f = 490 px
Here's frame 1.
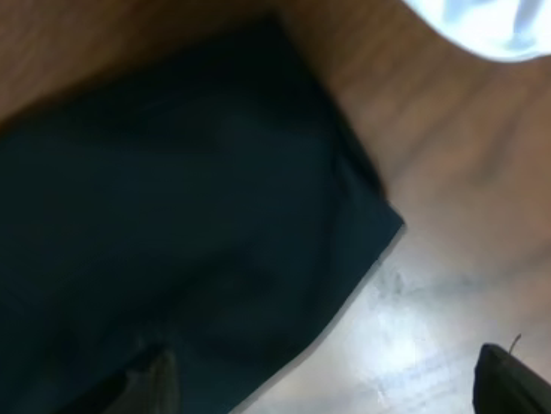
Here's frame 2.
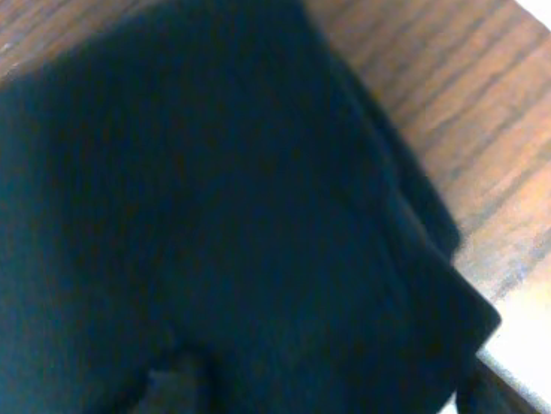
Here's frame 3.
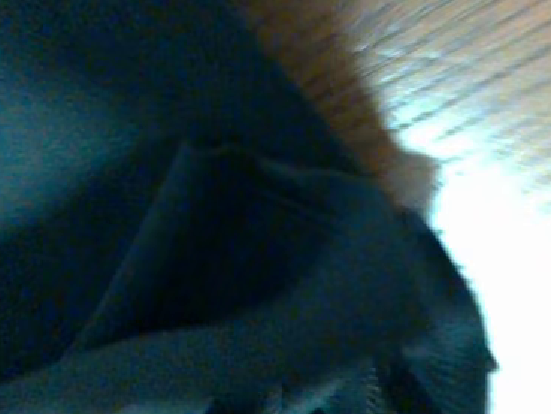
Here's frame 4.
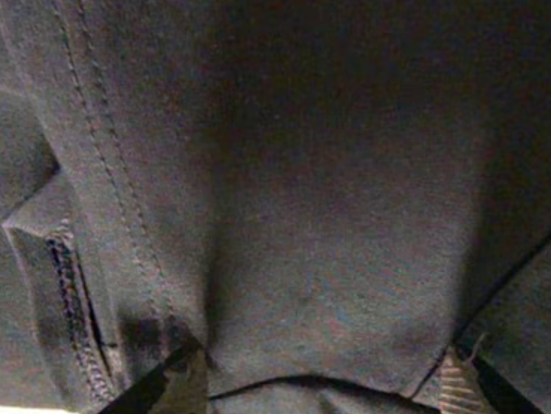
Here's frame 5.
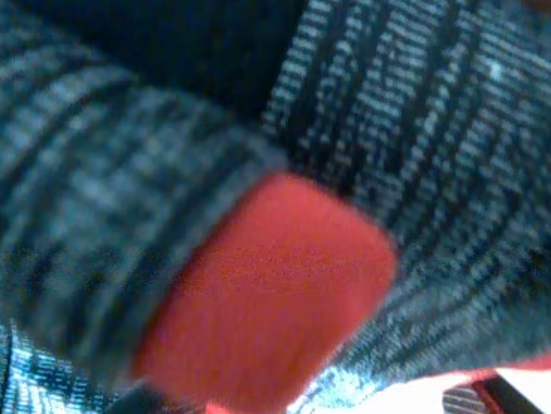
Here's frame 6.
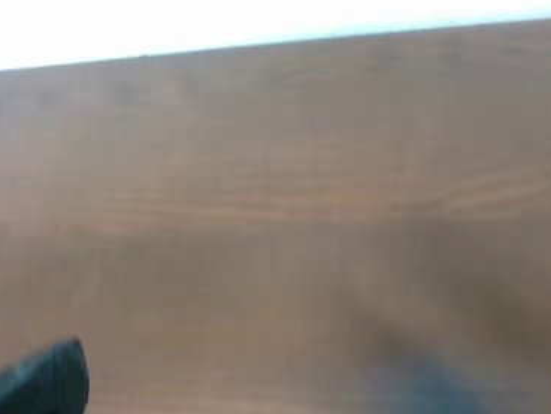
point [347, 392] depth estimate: 30.9 cm
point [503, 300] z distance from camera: 32.5 cm
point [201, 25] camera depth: 67.9 cm
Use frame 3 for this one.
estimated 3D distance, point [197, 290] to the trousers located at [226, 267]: 0.9 cm
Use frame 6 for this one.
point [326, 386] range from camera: 31.4 cm
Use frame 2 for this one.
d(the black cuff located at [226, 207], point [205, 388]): 3.5 cm
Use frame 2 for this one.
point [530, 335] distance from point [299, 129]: 6.3 cm
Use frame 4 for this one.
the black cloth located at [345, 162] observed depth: 8.7 cm
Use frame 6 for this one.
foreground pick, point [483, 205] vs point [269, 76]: Point [483, 205]
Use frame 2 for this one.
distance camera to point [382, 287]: 9.4 cm
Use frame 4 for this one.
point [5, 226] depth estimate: 11.2 cm
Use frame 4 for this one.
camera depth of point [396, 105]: 8.0 cm
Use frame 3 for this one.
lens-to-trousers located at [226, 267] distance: 10.1 cm
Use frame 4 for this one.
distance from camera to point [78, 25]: 8.1 cm
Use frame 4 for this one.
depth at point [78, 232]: 10.7 cm
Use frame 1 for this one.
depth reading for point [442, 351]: 18.0 cm
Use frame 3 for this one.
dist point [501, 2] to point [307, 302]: 6.6 cm
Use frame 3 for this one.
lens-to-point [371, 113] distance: 8.2 cm
